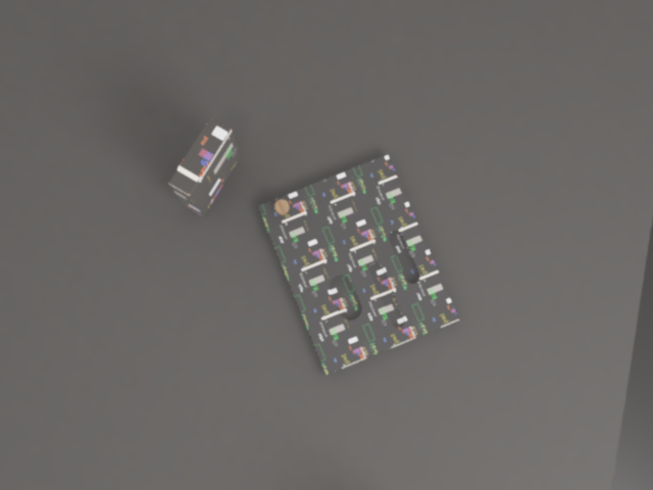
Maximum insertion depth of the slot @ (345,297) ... 0.6 cm
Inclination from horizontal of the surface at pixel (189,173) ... 0 degrees
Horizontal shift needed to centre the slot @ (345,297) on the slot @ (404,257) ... 7.9 cm
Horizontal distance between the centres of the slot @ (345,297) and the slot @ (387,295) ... 4.5 cm
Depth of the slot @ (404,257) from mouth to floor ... 0.6 cm
